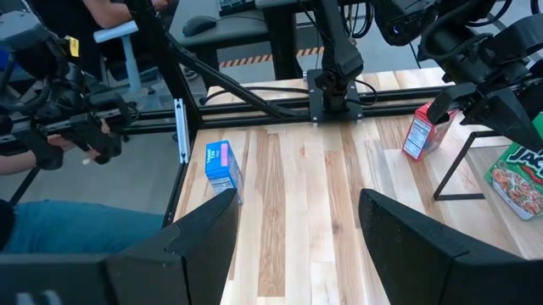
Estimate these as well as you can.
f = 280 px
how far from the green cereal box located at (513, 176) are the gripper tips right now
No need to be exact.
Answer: 15 inches
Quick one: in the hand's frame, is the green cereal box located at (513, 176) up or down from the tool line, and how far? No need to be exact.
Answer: down: 4 inches
